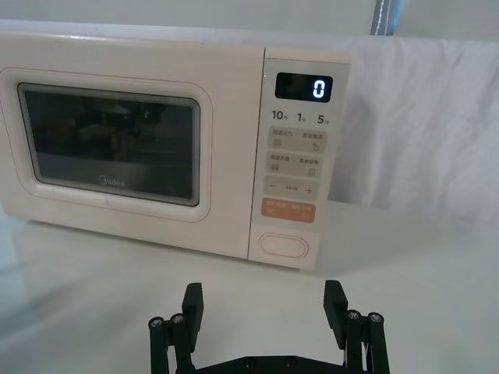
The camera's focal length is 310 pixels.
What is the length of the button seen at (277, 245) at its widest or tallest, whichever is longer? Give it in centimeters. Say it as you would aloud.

Six centimetres.

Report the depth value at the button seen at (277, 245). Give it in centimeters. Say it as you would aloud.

Thirty-six centimetres.

